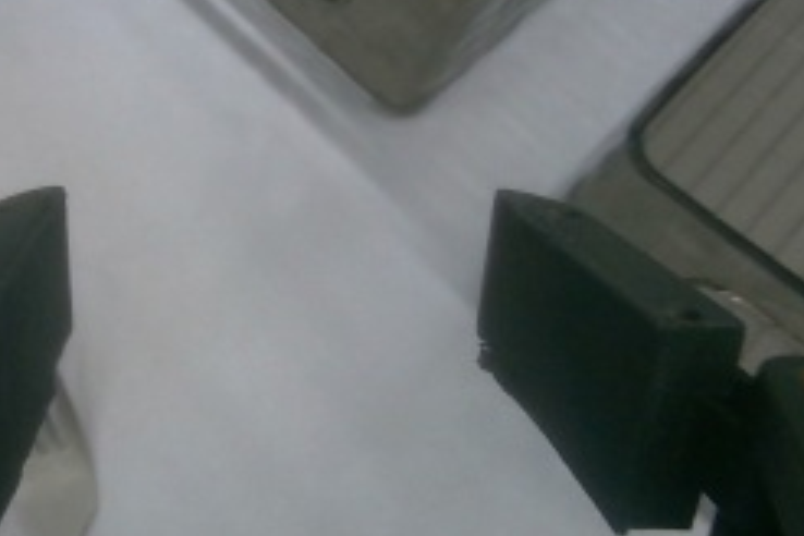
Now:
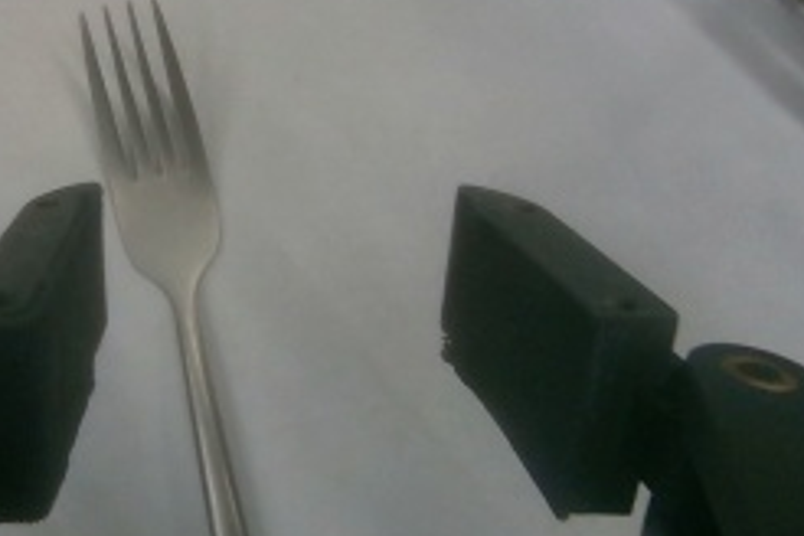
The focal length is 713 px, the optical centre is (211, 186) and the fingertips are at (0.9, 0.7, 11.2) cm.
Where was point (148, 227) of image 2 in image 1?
[37, 498]
